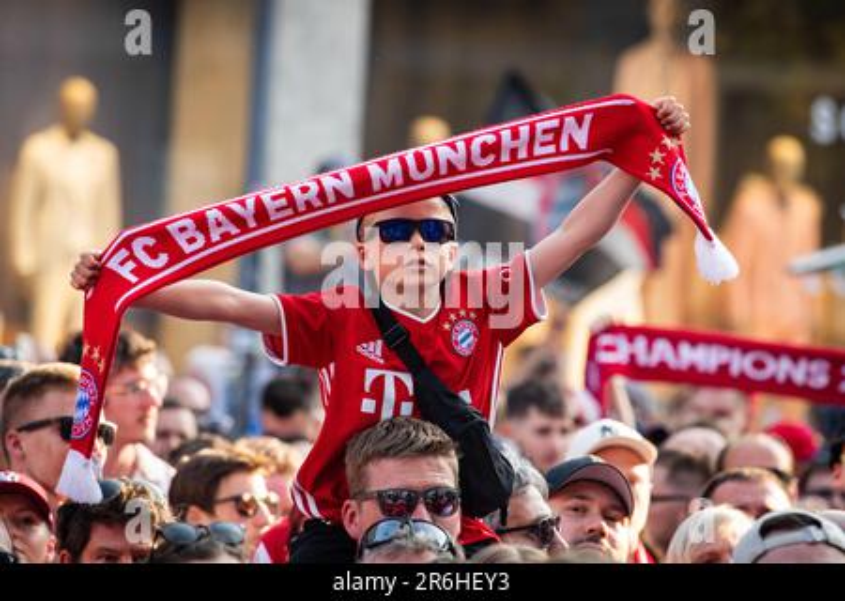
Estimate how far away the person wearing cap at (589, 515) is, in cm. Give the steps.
Edge pixels: (589, 455), (589, 549)
Actual size ≈ 28.4 cm
Size in the image = 549 - 455 = 94 px
Focal length ≈ 4100 px
Depth = focal length · actual size / size in the image = 4100 · 28.4 / 94 = 1238.7 cm
